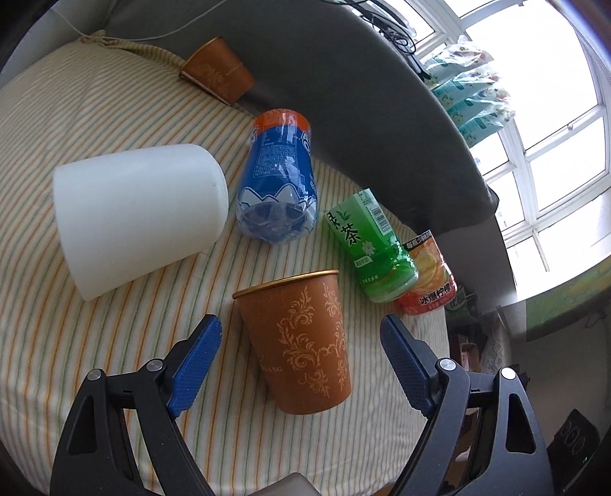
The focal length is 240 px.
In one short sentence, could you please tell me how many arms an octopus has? An octopus has eight arms.
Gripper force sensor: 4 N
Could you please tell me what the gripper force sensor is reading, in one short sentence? The gripper force sensor is reading 4 N.
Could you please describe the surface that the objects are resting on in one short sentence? They are resting on a pale fabric surface with thin coloured stripes.
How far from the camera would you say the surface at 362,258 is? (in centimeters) 23.6cm.
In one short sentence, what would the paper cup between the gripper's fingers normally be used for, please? It would normally be used for holding a drink.
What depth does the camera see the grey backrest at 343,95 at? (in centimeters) 27.4cm.
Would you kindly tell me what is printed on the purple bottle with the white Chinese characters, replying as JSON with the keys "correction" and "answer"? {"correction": "There is no purple bottle in view; the one with large white Chinese characters is green.", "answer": "The label shows white Chinese characters, including the one for tea."}
